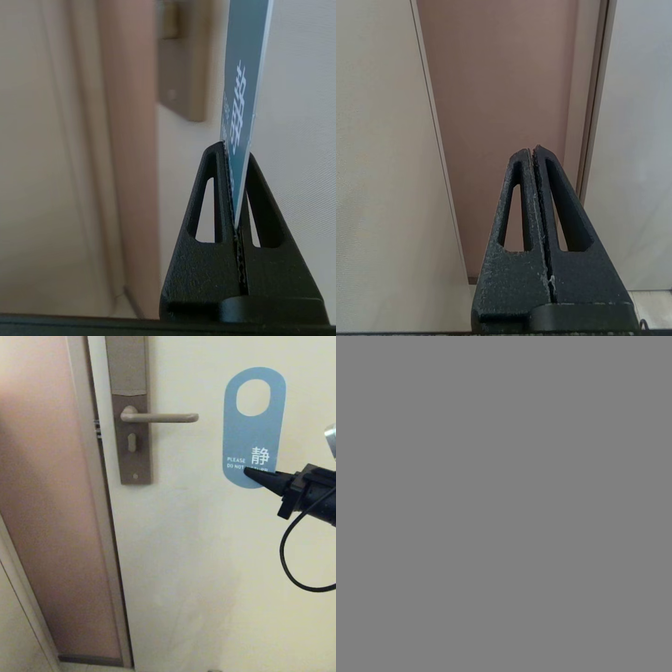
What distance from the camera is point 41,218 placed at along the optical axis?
73.8 centimetres

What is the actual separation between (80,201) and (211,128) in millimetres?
553

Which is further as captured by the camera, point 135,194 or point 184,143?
point 135,194

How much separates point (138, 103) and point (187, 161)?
21.0 cm

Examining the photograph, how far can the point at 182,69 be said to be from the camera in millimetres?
301

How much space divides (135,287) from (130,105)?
62.9 centimetres

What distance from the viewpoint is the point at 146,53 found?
1.450ft

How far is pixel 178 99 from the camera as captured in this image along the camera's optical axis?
0.32 m

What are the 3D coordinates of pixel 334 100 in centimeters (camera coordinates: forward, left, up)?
(16.6, -9.9, 4.0)

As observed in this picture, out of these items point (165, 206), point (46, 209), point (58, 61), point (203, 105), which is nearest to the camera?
point (203, 105)

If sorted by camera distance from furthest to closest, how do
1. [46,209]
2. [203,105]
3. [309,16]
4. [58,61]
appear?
[46,209] > [58,61] > [203,105] > [309,16]

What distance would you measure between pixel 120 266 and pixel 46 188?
41.7 cm

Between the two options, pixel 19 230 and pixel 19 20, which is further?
pixel 19 230

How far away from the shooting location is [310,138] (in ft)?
0.62

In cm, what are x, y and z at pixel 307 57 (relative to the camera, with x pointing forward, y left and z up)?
(17.5, -8.6, 6.8)

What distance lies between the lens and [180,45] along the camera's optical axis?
29.5 cm

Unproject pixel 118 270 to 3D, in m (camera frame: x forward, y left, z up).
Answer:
(1.000, 0.158, -0.336)

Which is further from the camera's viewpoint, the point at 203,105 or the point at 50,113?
the point at 50,113

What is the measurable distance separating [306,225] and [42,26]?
549mm

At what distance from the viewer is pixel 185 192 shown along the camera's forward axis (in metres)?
0.38

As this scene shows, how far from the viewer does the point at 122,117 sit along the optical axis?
2.036 feet

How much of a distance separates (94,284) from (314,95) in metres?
0.92

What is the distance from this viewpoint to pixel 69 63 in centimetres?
60.4
